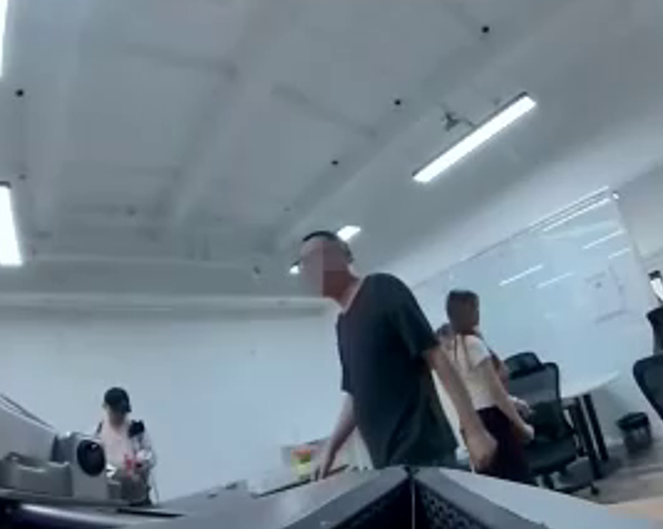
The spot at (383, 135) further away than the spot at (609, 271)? yep
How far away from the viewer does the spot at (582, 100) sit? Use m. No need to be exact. 2.9 meters
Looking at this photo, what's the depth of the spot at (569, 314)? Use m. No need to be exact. 3.1 meters
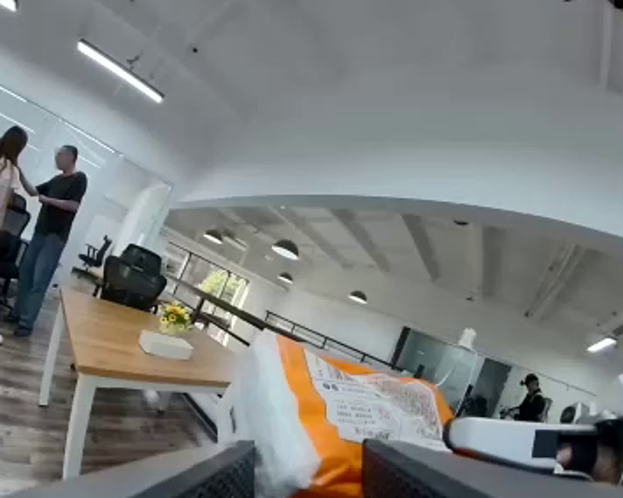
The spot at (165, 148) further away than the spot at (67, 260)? yep
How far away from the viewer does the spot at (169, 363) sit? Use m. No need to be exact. 0.9 meters
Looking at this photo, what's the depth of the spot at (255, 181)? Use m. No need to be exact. 3.0 meters
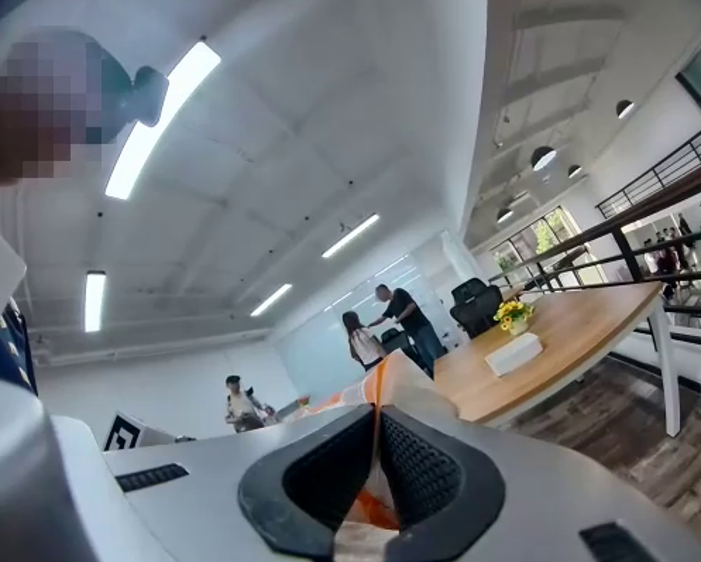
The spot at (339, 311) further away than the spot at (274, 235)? yep
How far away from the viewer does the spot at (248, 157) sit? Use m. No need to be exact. 2.5 meters
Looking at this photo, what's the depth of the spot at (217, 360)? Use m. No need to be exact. 4.3 meters
